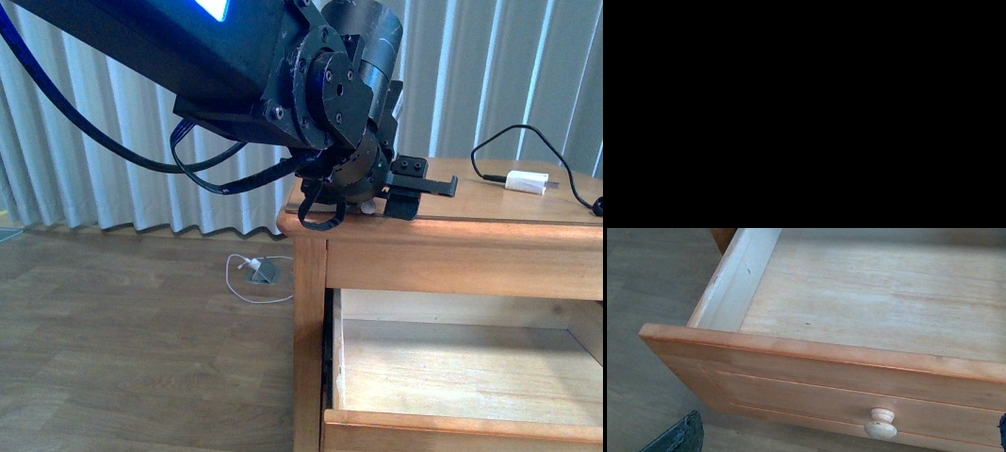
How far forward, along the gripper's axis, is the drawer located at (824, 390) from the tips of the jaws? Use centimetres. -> Around 14.5 cm
